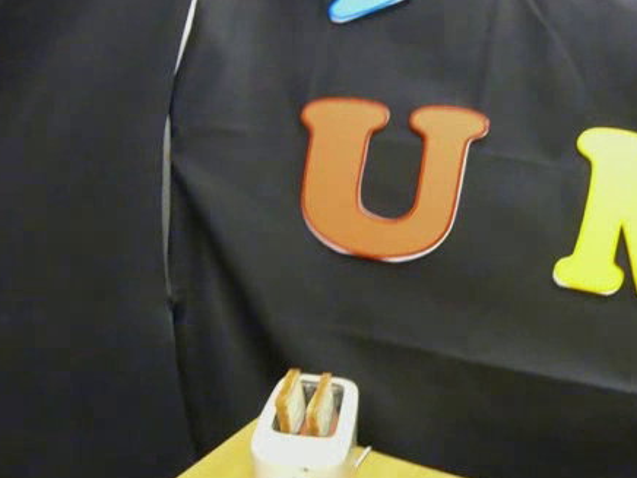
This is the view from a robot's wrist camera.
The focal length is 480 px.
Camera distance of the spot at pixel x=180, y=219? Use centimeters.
Roughly 91.4 centimeters.
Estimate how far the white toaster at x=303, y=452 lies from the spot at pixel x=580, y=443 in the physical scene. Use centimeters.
Roughly 48.6 centimeters.
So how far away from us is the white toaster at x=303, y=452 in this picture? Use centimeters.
Roughly 45.5 centimeters.
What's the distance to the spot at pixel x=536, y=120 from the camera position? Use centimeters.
Roughly 62.9 centimeters.
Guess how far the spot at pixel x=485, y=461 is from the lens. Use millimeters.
Roughly 678 millimeters.
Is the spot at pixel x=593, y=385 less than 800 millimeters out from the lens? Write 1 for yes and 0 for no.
1
